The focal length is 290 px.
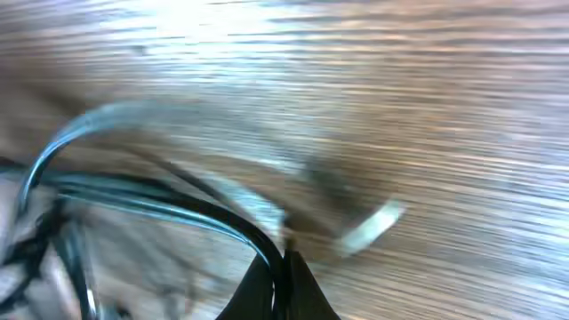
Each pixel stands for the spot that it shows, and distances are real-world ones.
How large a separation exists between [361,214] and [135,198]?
94 mm

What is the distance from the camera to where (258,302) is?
2.42 inches

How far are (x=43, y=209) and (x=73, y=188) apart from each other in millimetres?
42

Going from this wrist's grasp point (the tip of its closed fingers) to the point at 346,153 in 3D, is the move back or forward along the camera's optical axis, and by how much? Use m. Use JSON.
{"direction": "back", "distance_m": 0.021}

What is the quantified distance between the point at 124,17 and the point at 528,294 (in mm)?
131

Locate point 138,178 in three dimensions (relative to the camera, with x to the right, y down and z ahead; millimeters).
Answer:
(-57, 8, 114)

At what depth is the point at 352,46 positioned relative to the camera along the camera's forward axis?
0.06m

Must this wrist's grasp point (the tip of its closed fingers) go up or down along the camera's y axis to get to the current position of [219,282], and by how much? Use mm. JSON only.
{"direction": "down", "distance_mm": 20}

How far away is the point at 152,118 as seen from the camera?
95 millimetres

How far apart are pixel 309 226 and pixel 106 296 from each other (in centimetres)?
17.3

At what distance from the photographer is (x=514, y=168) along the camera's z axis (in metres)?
0.06

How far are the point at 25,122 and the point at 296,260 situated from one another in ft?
0.44

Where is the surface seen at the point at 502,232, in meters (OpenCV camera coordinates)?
(0.053, 0.017, 0.068)

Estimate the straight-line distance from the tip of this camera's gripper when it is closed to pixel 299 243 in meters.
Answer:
0.009

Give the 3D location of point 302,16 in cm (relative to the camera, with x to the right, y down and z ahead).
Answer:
(0.5, -3.1, 6.3)

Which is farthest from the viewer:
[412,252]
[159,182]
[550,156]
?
[159,182]

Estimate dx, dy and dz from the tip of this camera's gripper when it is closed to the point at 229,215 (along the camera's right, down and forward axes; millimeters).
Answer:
(-18, -15, 8)

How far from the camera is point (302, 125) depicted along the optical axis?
0.246 feet

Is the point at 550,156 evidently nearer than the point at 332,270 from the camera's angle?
Yes

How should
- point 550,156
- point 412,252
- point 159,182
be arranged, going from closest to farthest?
1. point 550,156
2. point 412,252
3. point 159,182

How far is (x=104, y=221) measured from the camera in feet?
0.47

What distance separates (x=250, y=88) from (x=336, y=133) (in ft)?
0.08

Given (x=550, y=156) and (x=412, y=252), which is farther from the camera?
(x=412, y=252)

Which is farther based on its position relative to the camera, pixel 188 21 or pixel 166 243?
pixel 166 243

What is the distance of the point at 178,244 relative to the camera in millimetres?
126

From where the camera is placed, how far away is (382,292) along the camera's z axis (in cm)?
9.2

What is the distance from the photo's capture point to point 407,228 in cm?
7.7
